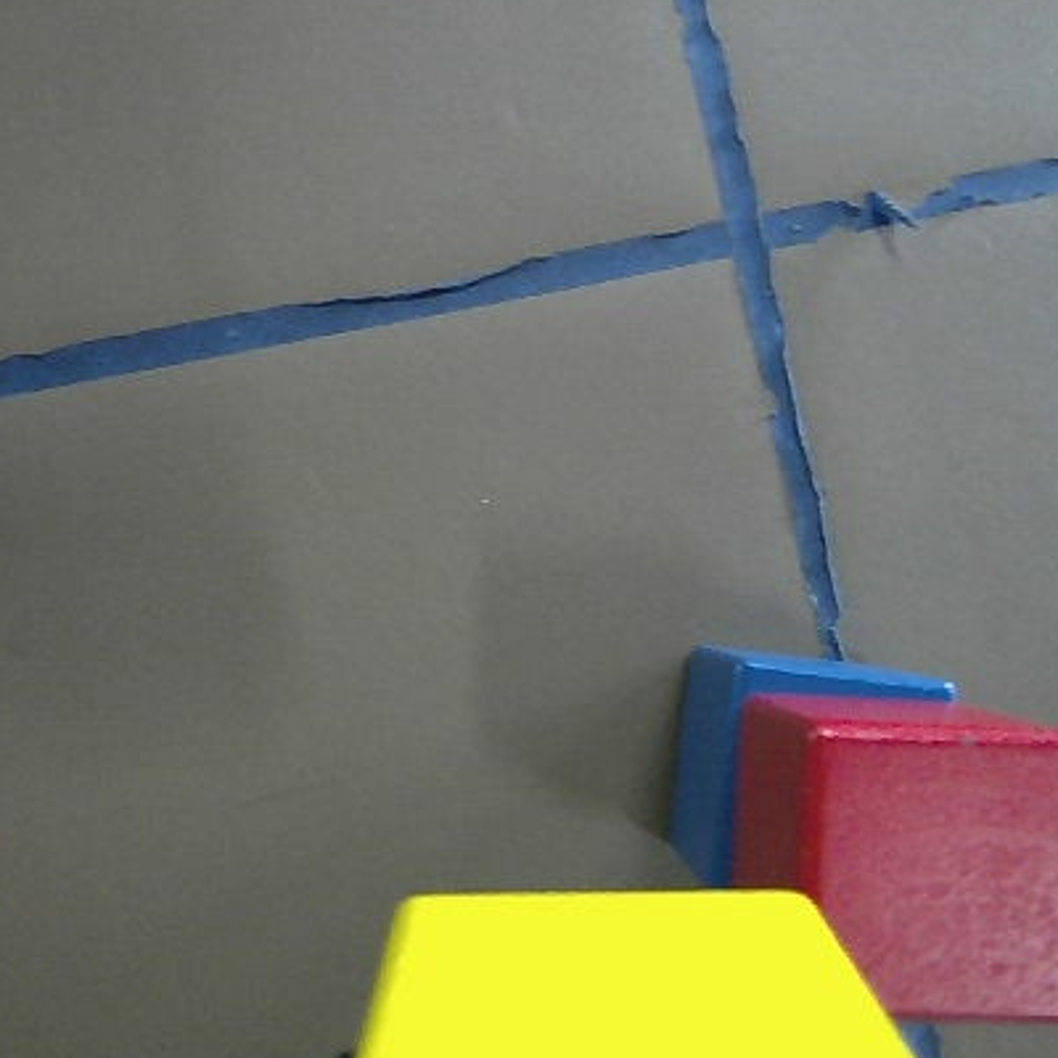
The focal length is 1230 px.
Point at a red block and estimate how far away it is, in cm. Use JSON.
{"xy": [924, 818], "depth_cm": 20.9}
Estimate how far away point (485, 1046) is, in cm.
11.7
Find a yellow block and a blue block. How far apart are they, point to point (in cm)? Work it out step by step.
Yellow block: pixel (630, 985), depth ~ 12.7 cm
Blue block: pixel (723, 675), depth ~ 27.2 cm
Difference across the image ~ 3.4 cm
Depth difference = 27.2 - 12.7 = 14.5 cm
Total distance = sqrt(difference across the image**2 + depth difference**2) = sqrt(3.4**2 + 14.5**2) = 14.9 cm
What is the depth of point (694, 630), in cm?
31.1
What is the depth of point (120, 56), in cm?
31.6
